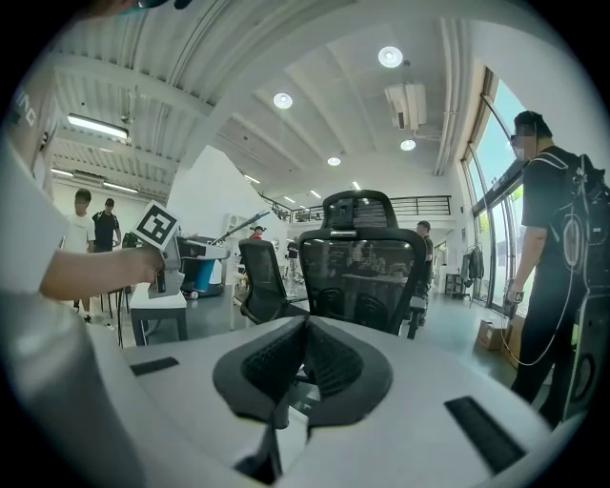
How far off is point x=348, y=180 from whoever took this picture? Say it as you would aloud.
six hundred one centimetres

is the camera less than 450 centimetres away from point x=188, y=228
yes

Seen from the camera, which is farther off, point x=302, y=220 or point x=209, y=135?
point x=302, y=220

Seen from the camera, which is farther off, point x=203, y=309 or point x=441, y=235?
point x=441, y=235

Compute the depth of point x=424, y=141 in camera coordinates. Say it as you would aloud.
three hundred fifty-four centimetres

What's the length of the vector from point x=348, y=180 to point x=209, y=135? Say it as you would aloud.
five hundred seventy-two centimetres

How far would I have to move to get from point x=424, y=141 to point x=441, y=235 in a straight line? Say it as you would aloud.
three hundred forty-one centimetres

